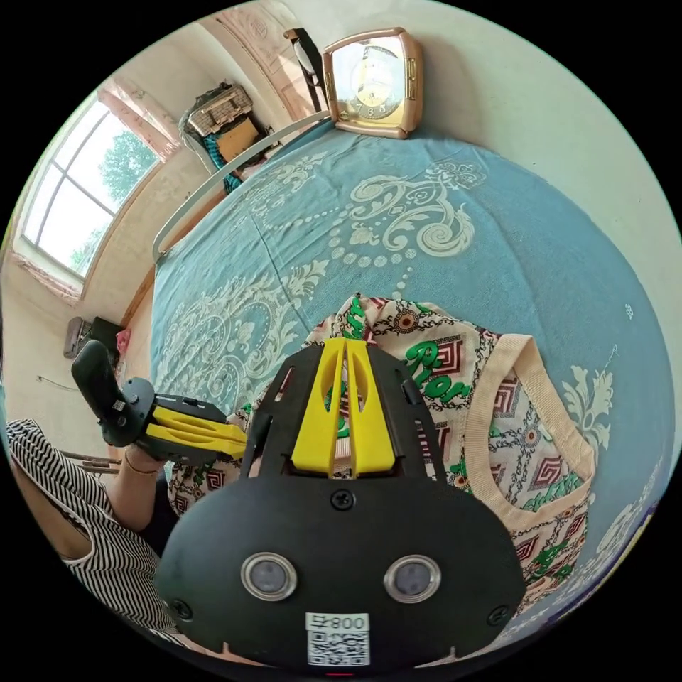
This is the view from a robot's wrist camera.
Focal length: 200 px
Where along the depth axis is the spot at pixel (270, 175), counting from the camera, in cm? approx. 52.1 centimeters
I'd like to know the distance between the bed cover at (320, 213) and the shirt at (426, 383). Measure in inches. approx. 15.1 inches
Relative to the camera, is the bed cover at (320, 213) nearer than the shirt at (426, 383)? no
